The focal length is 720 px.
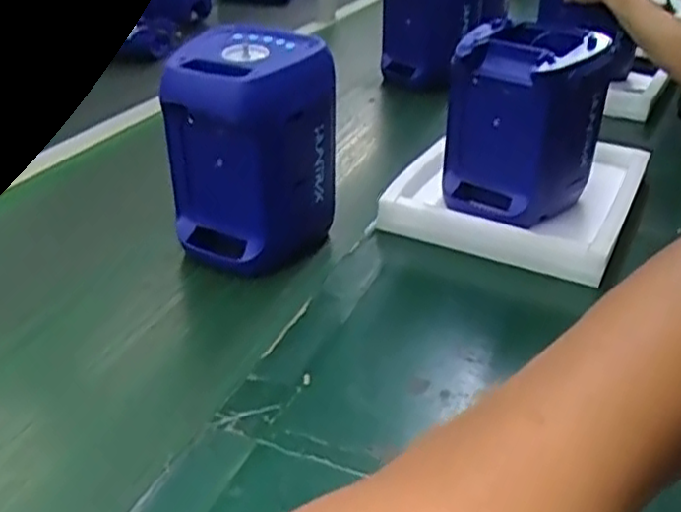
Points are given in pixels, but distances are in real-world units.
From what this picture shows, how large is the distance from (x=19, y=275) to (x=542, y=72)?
2.286ft

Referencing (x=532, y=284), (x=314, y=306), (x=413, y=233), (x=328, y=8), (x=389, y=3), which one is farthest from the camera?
(x=328, y=8)

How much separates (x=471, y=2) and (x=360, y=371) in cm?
107.0

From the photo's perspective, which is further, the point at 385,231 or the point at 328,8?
the point at 328,8

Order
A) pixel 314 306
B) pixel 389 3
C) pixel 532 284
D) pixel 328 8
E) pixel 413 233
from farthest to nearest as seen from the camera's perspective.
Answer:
pixel 328 8 → pixel 389 3 → pixel 413 233 → pixel 532 284 → pixel 314 306

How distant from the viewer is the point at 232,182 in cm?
82.9

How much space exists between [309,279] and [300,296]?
3.4 cm

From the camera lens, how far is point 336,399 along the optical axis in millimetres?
663

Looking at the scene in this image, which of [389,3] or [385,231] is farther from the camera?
[389,3]

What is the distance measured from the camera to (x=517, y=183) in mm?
902

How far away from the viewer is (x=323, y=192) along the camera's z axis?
0.89 m

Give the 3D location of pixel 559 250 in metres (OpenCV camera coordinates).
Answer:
(0.259, -0.006, 0.850)

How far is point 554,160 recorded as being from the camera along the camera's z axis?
86.6 centimetres

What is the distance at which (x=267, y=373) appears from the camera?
697mm

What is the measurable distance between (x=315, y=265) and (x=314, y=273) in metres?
0.03

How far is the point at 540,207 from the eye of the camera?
36.15 inches

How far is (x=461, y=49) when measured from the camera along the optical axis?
0.89m

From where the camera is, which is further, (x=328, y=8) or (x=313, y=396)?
(x=328, y=8)

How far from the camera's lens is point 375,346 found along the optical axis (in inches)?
28.95

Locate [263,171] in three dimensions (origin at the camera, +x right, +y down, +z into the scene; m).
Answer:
(-0.086, -0.094, 0.803)

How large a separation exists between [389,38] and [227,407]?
3.798 feet

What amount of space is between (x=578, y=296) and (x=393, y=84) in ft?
2.93

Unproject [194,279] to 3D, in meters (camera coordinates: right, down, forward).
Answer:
(-0.170, 0.027, 0.834)
